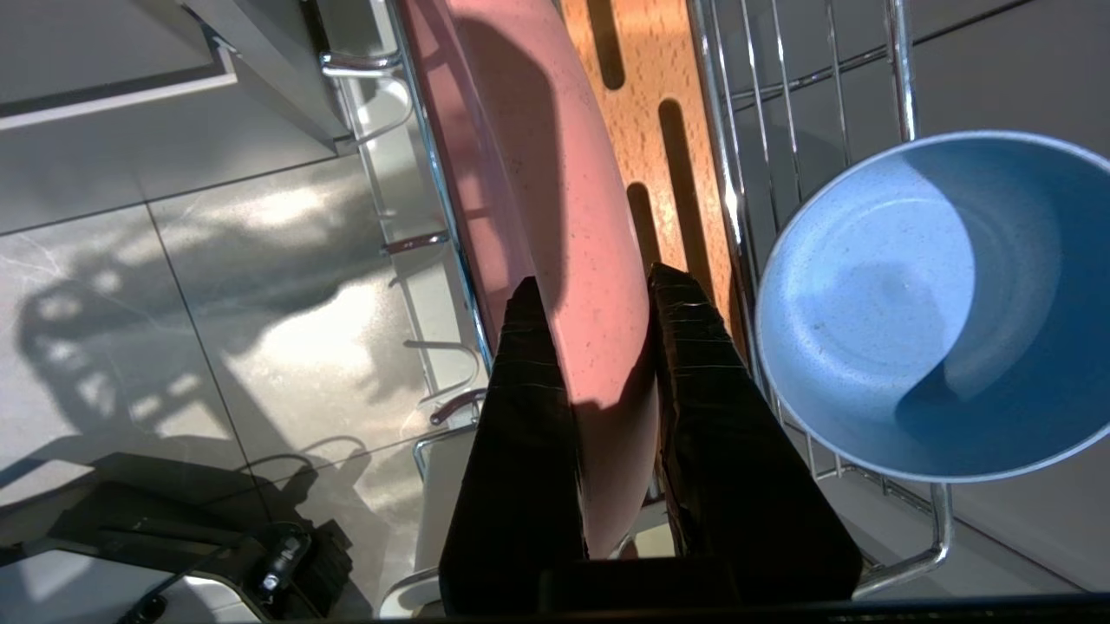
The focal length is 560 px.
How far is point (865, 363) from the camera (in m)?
0.232
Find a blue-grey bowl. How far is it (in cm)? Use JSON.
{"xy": [910, 304], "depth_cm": 22.6}
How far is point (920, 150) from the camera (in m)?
0.184
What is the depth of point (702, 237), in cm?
22.0
